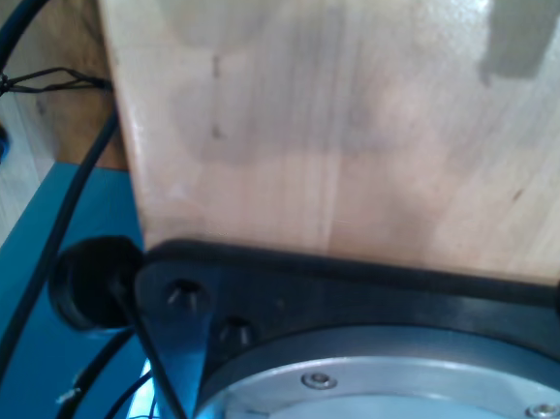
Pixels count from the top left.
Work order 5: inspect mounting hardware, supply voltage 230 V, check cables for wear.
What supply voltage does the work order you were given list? 230 V
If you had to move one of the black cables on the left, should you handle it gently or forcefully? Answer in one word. Gently
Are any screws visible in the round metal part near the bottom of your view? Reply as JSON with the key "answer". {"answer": "yes"}
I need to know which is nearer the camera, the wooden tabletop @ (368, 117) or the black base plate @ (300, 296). wooden tabletop
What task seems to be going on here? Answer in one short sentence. No task is clearly under way; the view just shows mounted equipment on a wooden surface.
